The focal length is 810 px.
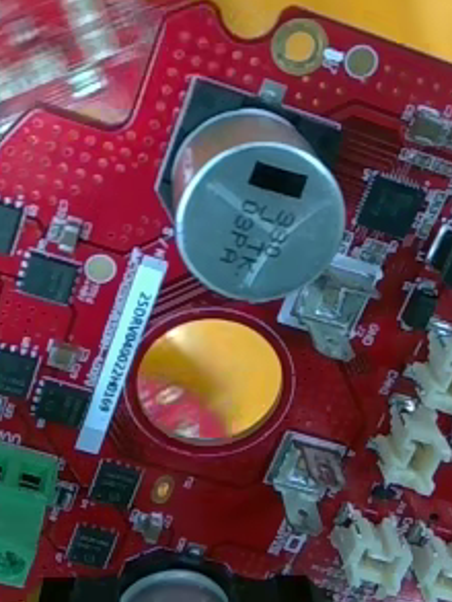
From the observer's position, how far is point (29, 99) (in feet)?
0.693

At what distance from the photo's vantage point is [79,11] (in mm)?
200

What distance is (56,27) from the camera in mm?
202

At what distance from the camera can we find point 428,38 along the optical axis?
0.575 feet
